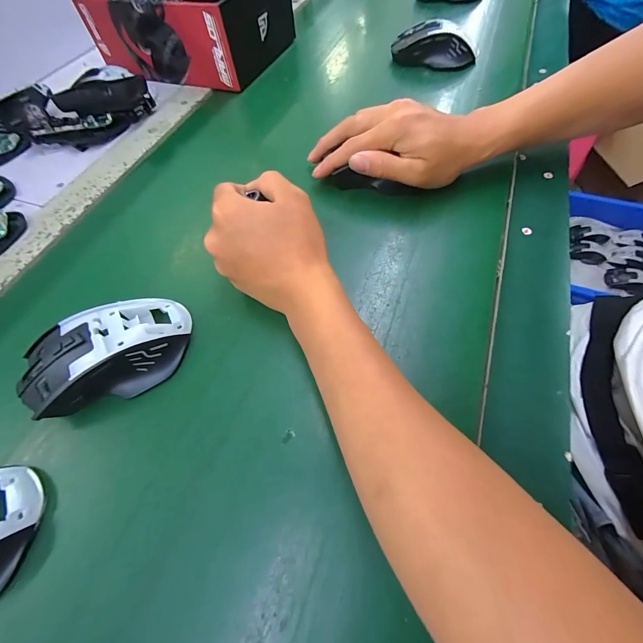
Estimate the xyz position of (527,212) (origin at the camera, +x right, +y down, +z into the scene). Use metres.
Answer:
(0.189, -0.100, 0.292)

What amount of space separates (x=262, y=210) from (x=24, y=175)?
36.5cm

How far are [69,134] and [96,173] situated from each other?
8.2cm

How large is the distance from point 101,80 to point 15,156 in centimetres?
14.3

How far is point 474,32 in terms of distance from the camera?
91.8 centimetres

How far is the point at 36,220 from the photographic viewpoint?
0.330 meters

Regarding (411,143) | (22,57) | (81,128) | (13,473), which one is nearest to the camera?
(13,473)

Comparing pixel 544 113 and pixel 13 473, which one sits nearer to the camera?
pixel 13 473

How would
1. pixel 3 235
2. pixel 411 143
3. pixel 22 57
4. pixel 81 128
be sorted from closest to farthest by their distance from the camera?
pixel 411 143 → pixel 3 235 → pixel 81 128 → pixel 22 57

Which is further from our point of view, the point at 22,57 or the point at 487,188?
the point at 22,57

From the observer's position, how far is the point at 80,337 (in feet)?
0.689

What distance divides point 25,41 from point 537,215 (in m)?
1.218

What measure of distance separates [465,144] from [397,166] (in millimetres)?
62

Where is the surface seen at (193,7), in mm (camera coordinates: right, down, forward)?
(-150, -367, 373)

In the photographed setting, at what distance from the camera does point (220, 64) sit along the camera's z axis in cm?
41.6

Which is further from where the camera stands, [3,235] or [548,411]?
[3,235]

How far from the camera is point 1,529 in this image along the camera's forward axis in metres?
0.174

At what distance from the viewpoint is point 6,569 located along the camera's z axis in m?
0.170

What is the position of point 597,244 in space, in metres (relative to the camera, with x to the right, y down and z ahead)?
(0.795, -0.222, 0.917)

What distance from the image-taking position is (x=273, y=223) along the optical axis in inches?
8.31

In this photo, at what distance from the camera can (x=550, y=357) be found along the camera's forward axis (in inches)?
9.28

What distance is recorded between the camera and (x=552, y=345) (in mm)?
239

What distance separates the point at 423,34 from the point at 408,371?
17.80 inches
